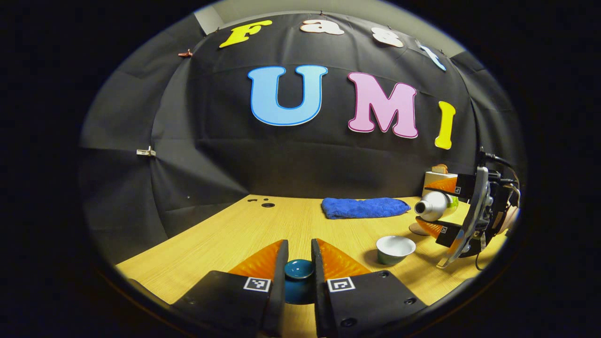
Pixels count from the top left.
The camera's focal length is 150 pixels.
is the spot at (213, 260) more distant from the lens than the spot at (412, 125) No
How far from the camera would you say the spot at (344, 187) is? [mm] 655
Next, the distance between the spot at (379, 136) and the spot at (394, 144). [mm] 89
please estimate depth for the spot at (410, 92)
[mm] 482
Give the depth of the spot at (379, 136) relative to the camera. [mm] 570
